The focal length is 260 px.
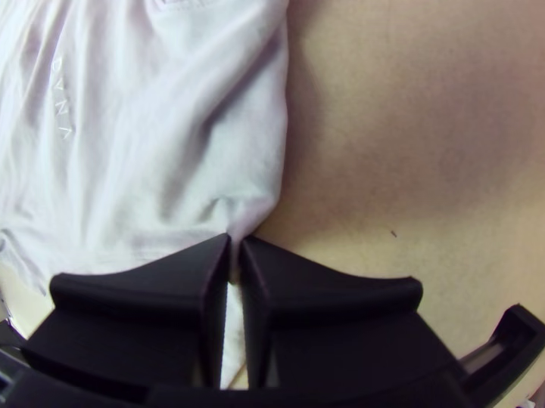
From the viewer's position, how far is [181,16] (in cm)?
8.6

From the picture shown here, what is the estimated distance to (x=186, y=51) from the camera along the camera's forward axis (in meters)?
0.091

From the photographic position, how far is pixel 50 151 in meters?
0.122

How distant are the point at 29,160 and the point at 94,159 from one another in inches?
3.53

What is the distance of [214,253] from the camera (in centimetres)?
7.6

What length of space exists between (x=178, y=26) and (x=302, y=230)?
105 mm

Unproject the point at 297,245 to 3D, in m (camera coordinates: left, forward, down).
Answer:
(-0.011, 0.114, 0.018)

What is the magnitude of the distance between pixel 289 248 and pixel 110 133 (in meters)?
0.105

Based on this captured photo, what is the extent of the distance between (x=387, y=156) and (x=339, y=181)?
0.022 meters

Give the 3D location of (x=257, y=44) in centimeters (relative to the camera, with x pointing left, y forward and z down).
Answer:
(0.4, 8.3, -5.8)

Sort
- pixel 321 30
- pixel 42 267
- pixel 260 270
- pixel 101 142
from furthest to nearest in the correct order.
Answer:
pixel 42 267 > pixel 101 142 > pixel 321 30 > pixel 260 270

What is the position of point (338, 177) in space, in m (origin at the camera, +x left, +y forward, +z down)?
(-0.027, 0.102, -0.010)

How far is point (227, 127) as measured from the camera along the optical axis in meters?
0.096

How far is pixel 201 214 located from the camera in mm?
110

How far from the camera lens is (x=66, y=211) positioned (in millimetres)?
134

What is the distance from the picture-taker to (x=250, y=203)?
103 mm

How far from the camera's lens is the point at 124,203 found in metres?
0.115

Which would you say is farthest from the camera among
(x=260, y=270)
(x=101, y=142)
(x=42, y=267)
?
(x=42, y=267)

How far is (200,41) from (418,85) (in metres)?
0.092

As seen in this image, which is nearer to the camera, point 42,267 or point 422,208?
point 422,208

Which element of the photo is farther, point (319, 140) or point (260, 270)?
point (319, 140)

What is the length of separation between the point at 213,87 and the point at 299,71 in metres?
0.035

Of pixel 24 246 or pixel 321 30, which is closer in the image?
pixel 321 30
